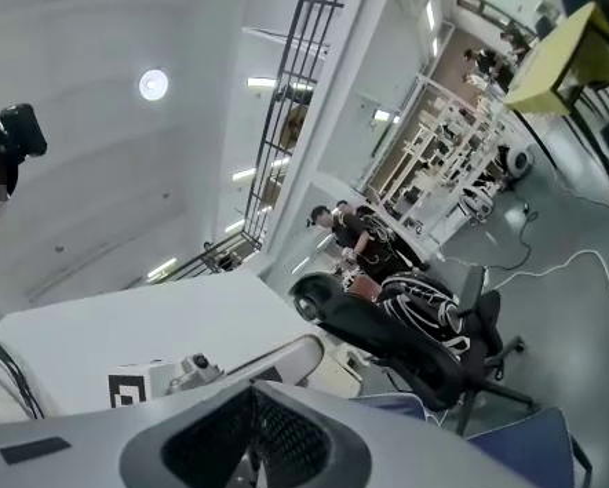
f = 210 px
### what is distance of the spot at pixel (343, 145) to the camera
12.7ft.

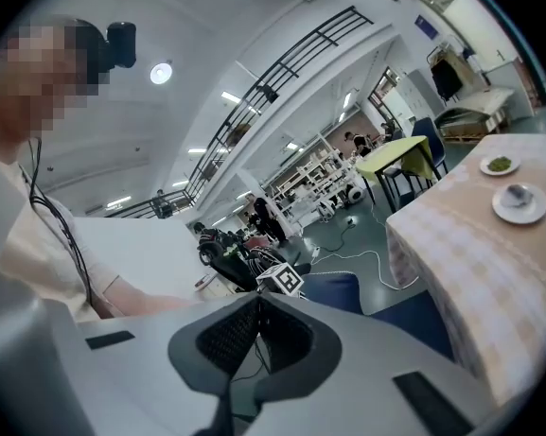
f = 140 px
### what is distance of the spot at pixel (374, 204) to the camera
7.1ft.

